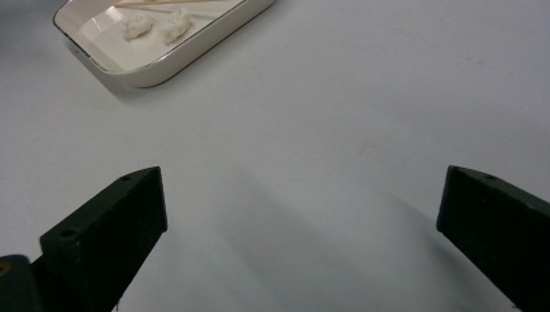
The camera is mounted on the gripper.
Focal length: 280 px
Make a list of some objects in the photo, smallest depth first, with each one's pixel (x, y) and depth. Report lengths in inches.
- white cotton ball: [178, 21]; 7.8 in
- white cotton ball: [134, 26]; 8.7 in
- white enamel tray: [94, 26]; 9.5 in

